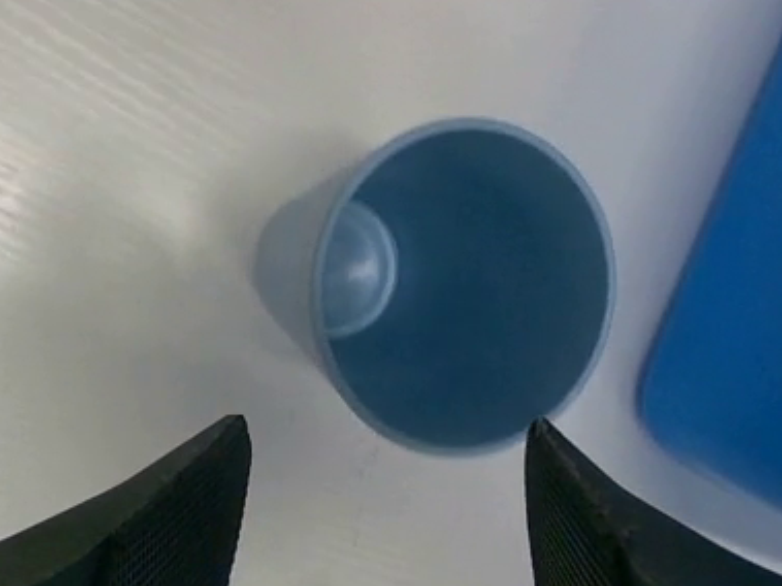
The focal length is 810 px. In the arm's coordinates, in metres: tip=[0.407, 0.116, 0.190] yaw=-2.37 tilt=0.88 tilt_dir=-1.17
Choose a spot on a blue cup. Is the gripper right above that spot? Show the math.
Blue cup: pixel (444, 279)
Going straight down, the gripper lands at: (217, 348)
Error right in the picture ≈ 0.075 m
Error up in the picture ≈ 0.026 m
Picture right, in the arm's axes = (cos(yaw), sin(yaw)) = (cos(-2.37), sin(-2.37)) = (-0.717, -0.697)
Picture up, in the arm's axes = (-sin(yaw), cos(yaw)) = (0.697, -0.717)
Move = error right · picture right + error up · picture up = 0.075 · (-0.717, -0.697) + 0.026 · (0.697, -0.717) = (-0.036, -0.071) m
Goal = tip + move = (0.407, 0.116) + (-0.036, -0.071) = (0.371, 0.045) m
Length of the move = √((-0.036)² + (-0.071)²) = 0.080 m
Lined up (within 0.02 m)? 0.080 ≥ 0.02, so no
